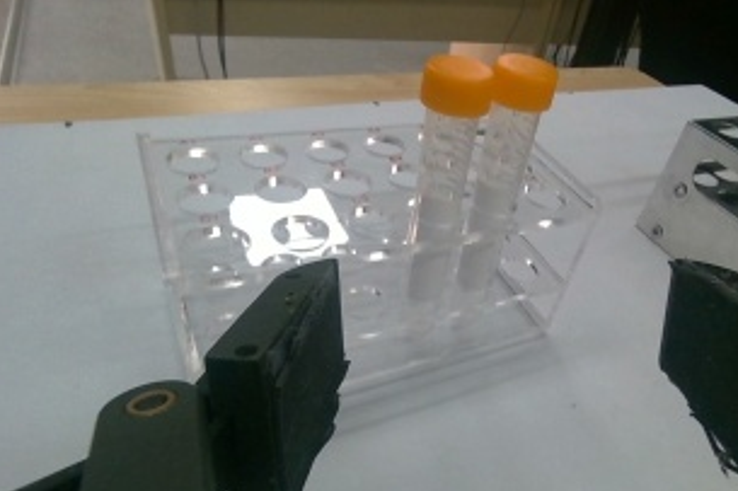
(1) If the camera had to dodge the perforated metal rack at (736,214), which way should it dodge, right or left?
[A] left
[B] right
Solution: [A]
(2) If you guide a person sharing the camera's view toward the perforated metal rack at (736,214) by clock directions, with 12 straight ahead, is it closer to 3 o'clock or 9 o'clock?
[A] 9 o'clock
[B] 3 o'clock
Solution: [B]
